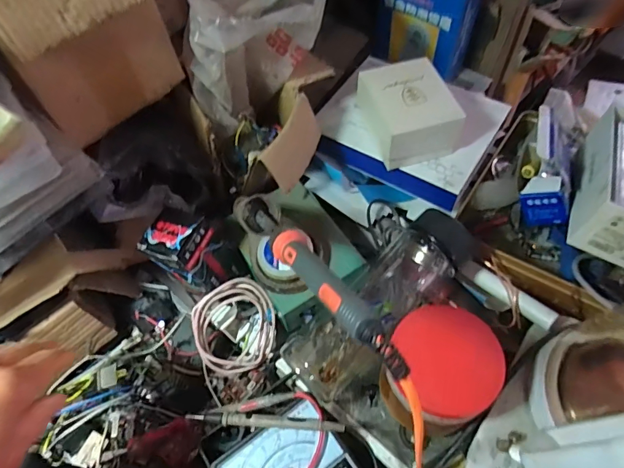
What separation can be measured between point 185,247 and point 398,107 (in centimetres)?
27.0

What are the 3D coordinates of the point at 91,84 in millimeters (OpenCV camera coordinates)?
(-187, -127, 365)

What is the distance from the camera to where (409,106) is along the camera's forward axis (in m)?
0.47

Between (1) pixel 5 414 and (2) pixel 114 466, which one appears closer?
(1) pixel 5 414

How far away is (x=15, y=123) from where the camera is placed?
0.26 metres

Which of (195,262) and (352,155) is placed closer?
(195,262)

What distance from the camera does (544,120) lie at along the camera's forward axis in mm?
467

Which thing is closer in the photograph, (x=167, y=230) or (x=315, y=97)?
(x=167, y=230)

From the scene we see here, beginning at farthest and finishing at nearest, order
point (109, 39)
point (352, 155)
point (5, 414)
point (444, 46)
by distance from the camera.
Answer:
1. point (444, 46)
2. point (352, 155)
3. point (109, 39)
4. point (5, 414)

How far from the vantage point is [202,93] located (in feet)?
1.48

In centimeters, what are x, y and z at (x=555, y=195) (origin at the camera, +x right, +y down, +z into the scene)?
(25.3, -4.1, 44.8)

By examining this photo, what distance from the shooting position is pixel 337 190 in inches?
20.68

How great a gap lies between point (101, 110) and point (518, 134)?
49.2 cm

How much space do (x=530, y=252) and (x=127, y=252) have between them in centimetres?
46.1

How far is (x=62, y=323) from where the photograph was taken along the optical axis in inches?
16.68

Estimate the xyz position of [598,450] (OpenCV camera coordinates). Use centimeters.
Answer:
(16.9, 12.8, 25.4)

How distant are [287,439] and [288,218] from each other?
21.7cm

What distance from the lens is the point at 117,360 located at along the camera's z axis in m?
0.48

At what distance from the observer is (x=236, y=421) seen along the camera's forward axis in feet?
1.29

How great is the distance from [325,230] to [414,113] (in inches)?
6.21

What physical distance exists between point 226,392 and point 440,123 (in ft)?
1.19

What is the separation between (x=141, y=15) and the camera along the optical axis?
0.37 metres

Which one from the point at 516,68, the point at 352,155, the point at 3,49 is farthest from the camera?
the point at 516,68
